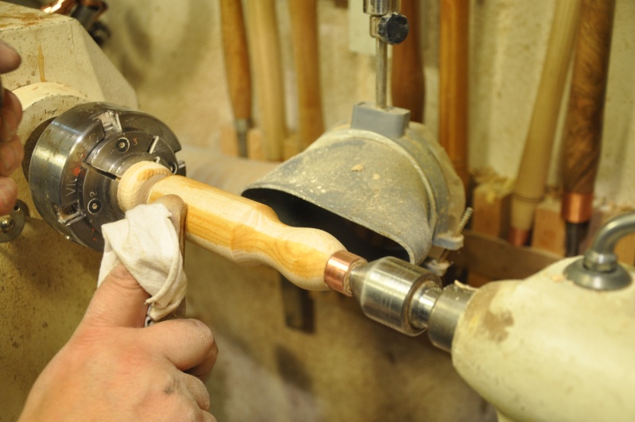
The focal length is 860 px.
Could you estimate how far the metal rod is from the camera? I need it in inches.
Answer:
22.2
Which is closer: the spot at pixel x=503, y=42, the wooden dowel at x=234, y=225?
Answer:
wooden dowel at x=234, y=225
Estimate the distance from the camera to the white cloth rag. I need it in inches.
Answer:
19.2
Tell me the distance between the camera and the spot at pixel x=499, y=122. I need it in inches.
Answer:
28.0
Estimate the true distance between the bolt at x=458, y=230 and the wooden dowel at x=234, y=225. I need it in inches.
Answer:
6.4
